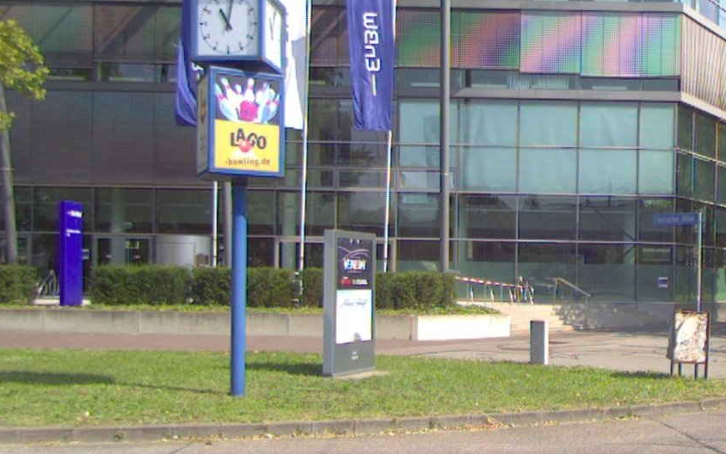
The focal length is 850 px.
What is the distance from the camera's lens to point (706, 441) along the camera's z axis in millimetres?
8930

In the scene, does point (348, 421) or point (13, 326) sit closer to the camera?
point (348, 421)

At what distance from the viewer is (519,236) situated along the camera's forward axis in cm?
3594

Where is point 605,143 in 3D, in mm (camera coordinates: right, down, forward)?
(10318, -3480, 35315)

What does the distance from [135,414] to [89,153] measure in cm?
3073

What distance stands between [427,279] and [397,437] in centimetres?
1478

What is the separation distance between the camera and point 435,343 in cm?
2014

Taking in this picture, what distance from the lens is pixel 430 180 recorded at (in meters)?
36.8

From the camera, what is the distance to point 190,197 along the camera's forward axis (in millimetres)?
45149

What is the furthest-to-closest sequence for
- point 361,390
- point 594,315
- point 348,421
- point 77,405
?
point 594,315, point 361,390, point 77,405, point 348,421

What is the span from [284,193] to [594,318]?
1598cm

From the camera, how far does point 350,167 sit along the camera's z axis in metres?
45.5

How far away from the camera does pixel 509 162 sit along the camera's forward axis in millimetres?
36256

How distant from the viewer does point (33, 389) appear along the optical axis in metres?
12.2

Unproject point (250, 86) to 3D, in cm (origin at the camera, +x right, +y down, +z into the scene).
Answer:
(-143, -178, 1191)

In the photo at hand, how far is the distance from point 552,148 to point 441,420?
27.1 m

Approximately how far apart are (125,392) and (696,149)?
4750cm

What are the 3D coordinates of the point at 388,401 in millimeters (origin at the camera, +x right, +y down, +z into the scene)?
(341, 2174, 11018)

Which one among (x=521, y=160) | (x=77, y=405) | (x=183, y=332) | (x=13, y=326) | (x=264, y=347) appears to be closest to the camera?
(x=77, y=405)

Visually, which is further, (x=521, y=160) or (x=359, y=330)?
(x=521, y=160)

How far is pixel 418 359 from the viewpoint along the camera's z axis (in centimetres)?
1600

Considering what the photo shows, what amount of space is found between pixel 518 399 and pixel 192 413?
4286 millimetres

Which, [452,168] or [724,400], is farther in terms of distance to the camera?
[452,168]
